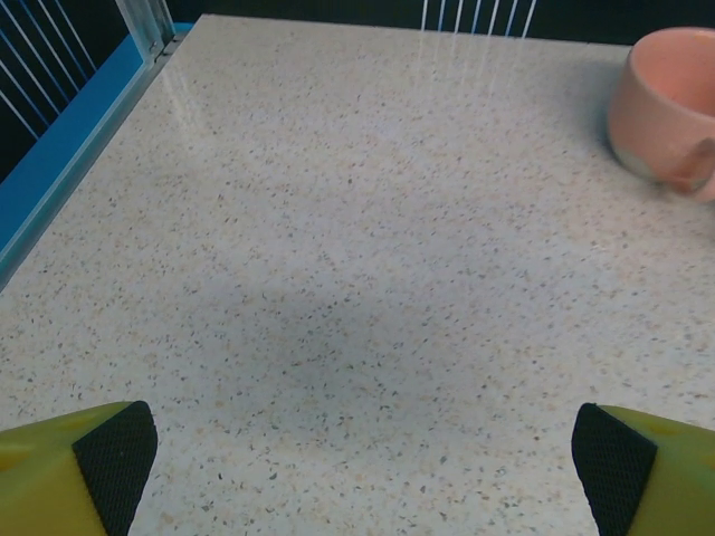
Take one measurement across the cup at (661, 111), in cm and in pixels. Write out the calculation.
Real size ≈ 11.8 cm
Opposite edges: (661, 30), (661, 183)
Size in pixels = 183 - 30 = 153 px
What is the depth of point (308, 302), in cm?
29.2
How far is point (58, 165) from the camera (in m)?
0.386
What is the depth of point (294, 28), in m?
0.494
